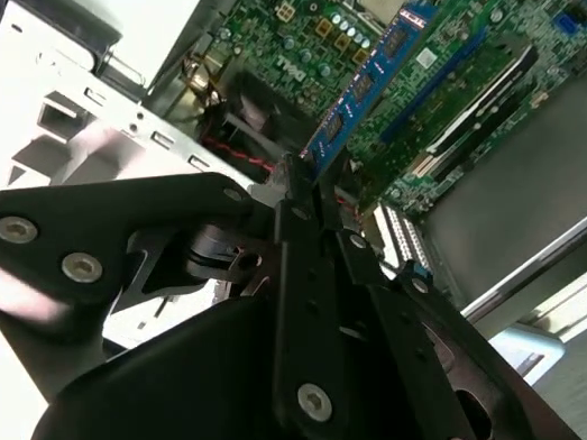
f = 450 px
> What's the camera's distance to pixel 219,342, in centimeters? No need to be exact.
8 cm
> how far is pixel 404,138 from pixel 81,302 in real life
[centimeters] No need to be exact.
32 cm
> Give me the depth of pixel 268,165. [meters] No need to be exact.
0.24 m
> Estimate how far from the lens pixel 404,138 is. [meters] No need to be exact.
0.35 m
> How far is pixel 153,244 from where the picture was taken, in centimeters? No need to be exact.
10 cm
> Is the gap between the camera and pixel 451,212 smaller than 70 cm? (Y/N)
Y
